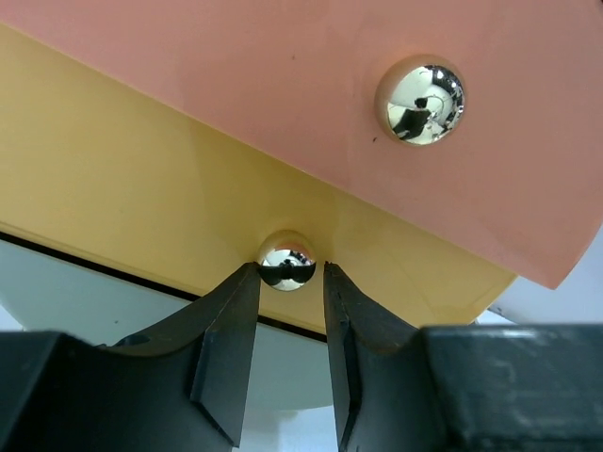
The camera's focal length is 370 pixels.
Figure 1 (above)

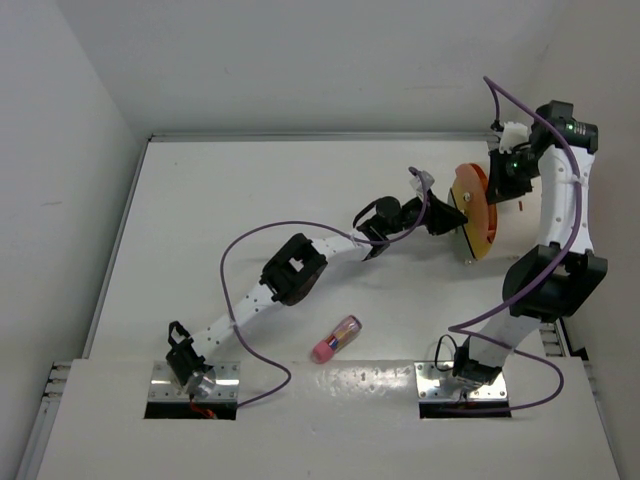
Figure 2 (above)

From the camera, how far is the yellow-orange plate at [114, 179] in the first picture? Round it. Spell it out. thirteen centimetres
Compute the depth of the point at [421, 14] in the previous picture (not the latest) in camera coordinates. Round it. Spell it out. ten centimetres
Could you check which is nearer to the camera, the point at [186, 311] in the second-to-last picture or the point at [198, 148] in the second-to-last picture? the point at [186, 311] in the second-to-last picture
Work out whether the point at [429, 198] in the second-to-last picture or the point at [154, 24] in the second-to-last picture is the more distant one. the point at [429, 198] in the second-to-last picture
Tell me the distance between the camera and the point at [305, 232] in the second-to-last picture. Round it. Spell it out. fourteen centimetres
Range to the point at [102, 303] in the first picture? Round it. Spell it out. sixteen centimetres
